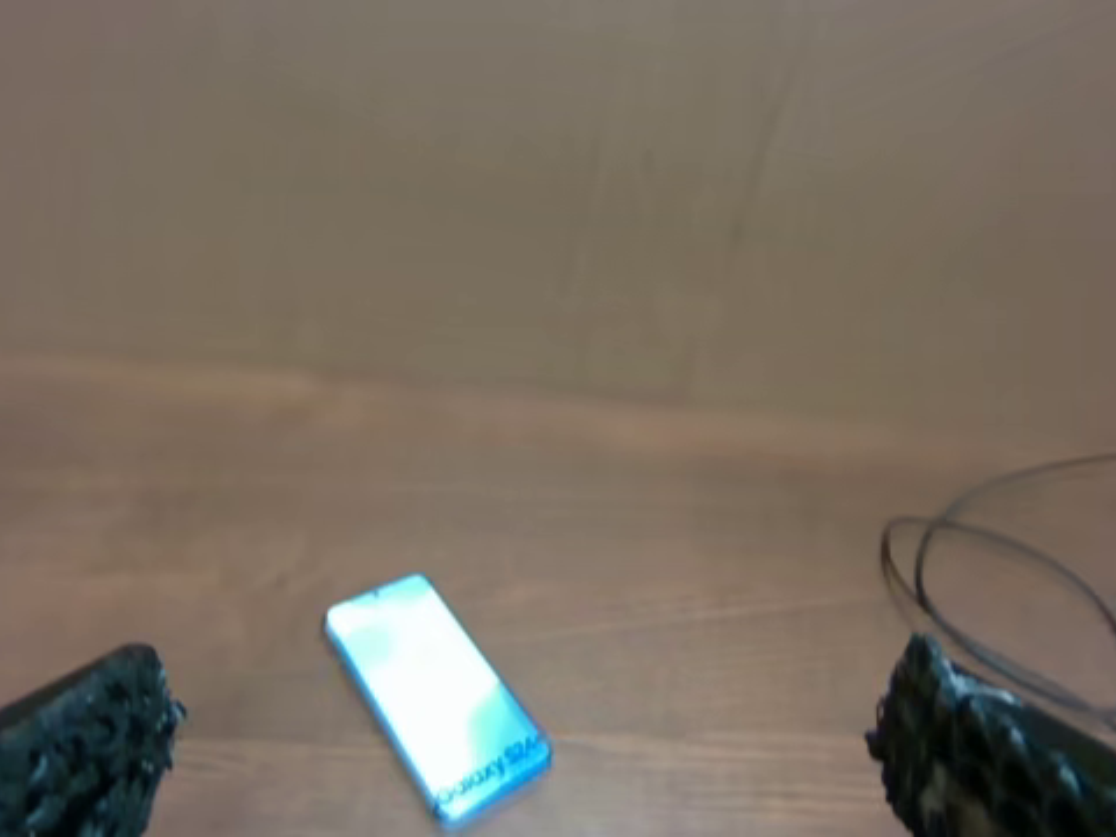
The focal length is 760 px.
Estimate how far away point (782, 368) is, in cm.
76.1
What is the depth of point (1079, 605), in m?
0.63
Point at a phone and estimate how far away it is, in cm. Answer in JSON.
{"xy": [473, 745], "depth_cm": 42.7}
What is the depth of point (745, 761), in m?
0.46
